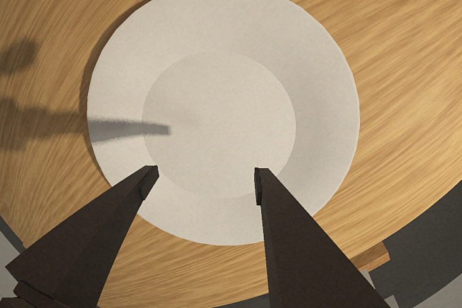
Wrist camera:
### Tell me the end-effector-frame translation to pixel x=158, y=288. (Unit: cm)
12.8 centimeters to the left, 28.5 centimeters down and 7.2 centimeters forward in the gripper frame.

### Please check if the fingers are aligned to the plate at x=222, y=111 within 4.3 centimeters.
Yes.

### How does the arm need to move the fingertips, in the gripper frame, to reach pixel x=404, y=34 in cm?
Shift 17.1 centimeters to the right, 10.5 centimeters up and 5.9 centimeters forward.

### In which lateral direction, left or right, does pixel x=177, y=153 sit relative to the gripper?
Going by the photo, left.

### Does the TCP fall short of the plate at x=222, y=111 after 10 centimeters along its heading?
No.

